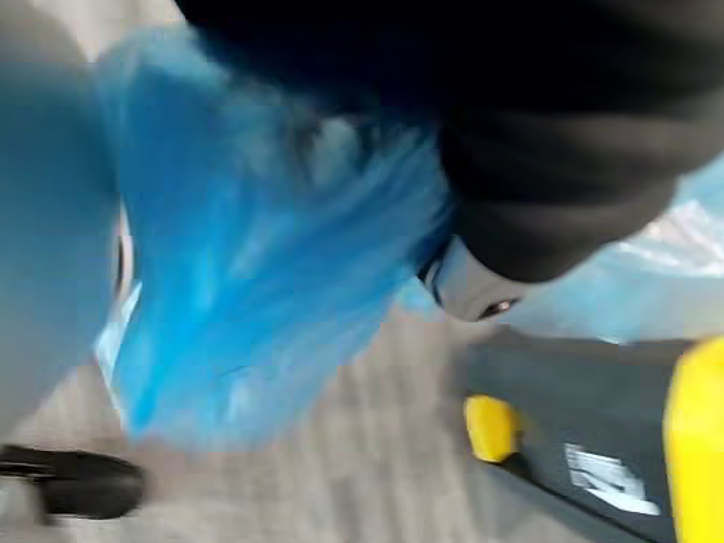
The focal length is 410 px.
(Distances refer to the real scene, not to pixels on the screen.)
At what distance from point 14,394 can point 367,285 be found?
12.2 centimetres

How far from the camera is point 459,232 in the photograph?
7.8cm

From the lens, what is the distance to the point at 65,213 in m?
0.13

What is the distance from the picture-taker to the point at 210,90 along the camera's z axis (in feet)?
0.26

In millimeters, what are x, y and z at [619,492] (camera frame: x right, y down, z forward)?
(328, 281, 498)

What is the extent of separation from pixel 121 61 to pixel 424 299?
0.09 m

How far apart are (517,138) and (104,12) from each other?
25.42 inches

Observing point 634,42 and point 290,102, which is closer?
point 634,42

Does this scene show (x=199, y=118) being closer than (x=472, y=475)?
Yes

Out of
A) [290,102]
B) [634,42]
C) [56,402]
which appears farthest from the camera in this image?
[56,402]

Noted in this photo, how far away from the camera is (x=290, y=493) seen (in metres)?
0.65

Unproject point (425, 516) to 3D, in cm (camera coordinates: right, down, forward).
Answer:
(11.6, 44.0, 73.0)

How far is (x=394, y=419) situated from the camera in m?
0.71

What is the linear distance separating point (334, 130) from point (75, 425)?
611 millimetres

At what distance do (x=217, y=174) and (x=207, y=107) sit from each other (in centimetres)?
1.3

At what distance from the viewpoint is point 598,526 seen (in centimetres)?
54.6

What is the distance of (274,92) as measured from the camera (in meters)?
0.08

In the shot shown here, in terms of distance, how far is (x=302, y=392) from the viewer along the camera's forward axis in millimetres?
141

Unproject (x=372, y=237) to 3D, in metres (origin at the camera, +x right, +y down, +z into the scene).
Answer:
(0.003, -0.008, 0.096)

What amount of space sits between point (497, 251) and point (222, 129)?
59 millimetres

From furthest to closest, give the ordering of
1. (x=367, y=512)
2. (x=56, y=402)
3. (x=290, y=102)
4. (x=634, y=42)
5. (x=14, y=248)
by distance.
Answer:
(x=367, y=512) > (x=56, y=402) > (x=14, y=248) > (x=290, y=102) > (x=634, y=42)

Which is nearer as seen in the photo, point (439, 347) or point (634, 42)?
point (634, 42)

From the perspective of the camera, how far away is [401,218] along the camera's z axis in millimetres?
92
